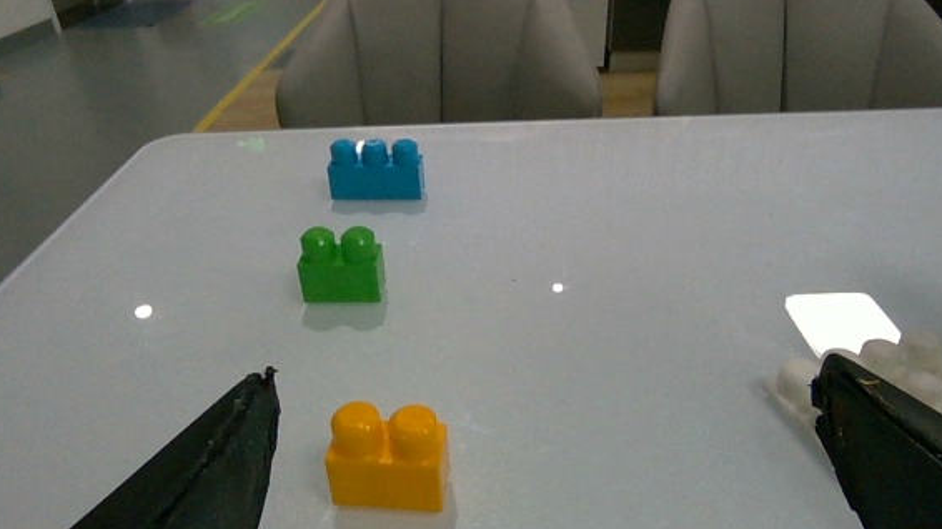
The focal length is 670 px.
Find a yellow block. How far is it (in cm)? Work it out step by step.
Position in the image: (388, 454)
Endpoints: (327, 453), (446, 459)
Size in the image = √((446 − 327)² + (459 − 453)²) = 119 px
Actual size ≈ 6.5 cm
Depth = focal length × actual size ÷ size in the image = 670 × 6.5 ÷ 119 = 36.6 cm
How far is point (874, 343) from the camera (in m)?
0.447
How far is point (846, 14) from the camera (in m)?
0.996
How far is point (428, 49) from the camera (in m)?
1.016
